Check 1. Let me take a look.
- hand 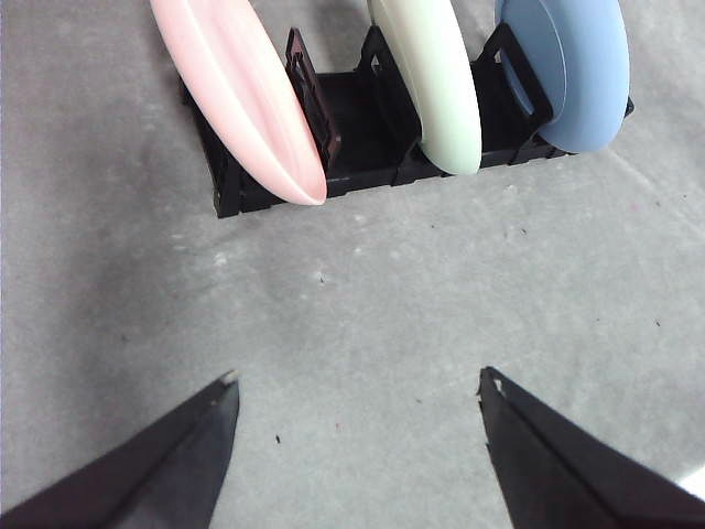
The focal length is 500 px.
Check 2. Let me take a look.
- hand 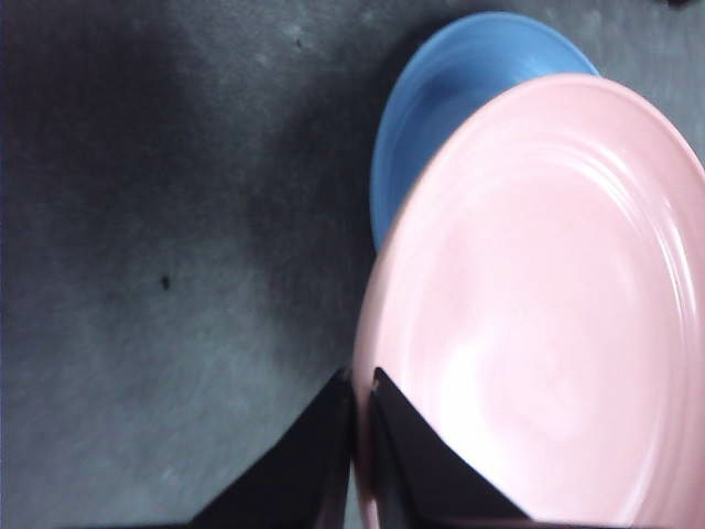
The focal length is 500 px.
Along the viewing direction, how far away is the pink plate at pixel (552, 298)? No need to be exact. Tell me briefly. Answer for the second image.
The pink plate at pixel (552, 298) sits about 18 centimeters away.

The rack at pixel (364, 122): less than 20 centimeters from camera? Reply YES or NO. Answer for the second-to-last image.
NO.

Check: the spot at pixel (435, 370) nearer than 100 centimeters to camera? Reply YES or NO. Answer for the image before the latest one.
YES.

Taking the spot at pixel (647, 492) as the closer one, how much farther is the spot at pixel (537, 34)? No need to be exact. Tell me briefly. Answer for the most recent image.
Just about 8 centimeters.

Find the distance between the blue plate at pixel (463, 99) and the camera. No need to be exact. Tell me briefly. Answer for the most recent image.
27 centimeters or so.

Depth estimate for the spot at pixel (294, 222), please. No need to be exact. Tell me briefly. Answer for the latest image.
That's 23 centimeters.

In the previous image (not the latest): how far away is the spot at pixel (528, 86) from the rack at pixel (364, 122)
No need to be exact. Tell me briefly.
I'd say 16 centimeters.

